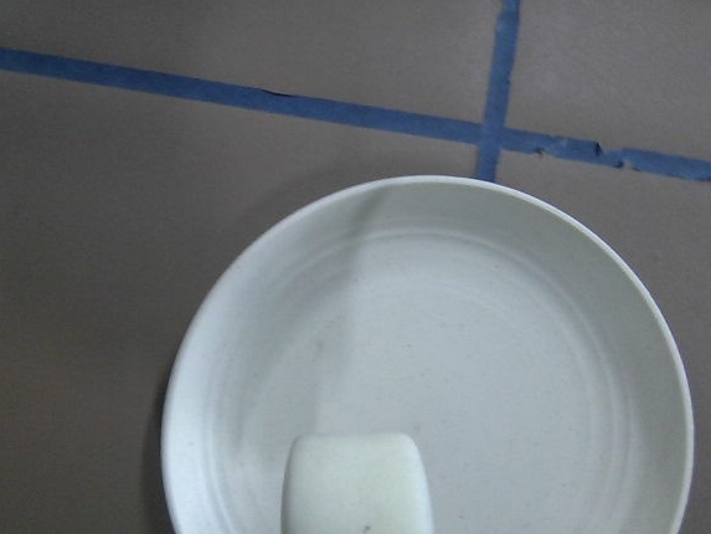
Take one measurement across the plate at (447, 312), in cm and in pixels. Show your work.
Actual size ≈ 19.8 cm
Edges: (171, 378), (685, 378)
Size in pixels = 685 - 171 = 514 px
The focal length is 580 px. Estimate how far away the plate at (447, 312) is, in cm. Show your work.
Depth = focal length * actual size / size in pixels = 580 * 19.8 / 514 = 22.3 cm
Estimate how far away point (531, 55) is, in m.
0.259
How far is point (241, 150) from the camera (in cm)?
25.5
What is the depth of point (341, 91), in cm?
25.7
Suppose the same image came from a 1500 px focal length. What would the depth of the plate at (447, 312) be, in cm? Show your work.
Depth = focal length * actual size / size in pixels = 1500 * 19.8 / 514 = 57.8 cm
